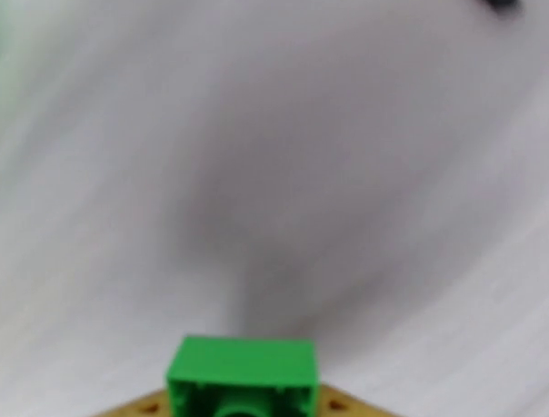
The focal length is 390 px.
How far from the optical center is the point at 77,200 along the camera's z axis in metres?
0.127

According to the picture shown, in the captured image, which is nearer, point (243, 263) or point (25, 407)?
point (243, 263)

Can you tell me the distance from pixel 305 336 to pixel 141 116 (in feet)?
0.303

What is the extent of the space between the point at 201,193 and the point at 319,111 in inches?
1.79

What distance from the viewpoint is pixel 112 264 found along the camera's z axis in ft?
0.419

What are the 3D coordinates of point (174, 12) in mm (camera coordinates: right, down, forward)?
(-34, -69, 117)

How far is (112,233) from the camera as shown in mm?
127

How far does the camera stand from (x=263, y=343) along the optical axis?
0.086m

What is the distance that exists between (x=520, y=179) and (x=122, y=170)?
0.451 ft

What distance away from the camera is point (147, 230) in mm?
125

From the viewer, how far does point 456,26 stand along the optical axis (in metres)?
0.105

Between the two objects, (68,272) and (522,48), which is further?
(68,272)

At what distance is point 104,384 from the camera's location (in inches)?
5.28

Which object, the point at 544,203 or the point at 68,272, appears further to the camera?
the point at 68,272

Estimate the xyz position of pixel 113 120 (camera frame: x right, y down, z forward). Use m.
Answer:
(-0.056, -0.031, 0.123)

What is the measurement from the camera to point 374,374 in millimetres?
120

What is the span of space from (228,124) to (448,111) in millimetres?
71

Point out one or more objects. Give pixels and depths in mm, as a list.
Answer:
- small green lego [242, 382]: 69 mm
